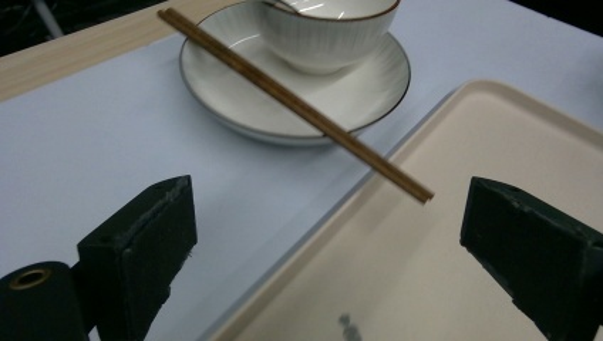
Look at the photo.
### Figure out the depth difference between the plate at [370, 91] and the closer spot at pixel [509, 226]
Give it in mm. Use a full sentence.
Depth-wise, the plate at [370, 91] exceeds the spot at pixel [509, 226] by 179mm.

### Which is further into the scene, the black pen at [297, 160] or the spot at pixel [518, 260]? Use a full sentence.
This photo doesn't show any black pen.

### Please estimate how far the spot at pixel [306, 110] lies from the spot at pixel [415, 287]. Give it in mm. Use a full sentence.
In the real scene, the spot at pixel [306, 110] and the spot at pixel [415, 287] are separated by 125mm, point to point.

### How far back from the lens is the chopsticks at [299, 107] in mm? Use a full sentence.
From the lens, the chopsticks at [299, 107] are about 198mm away.

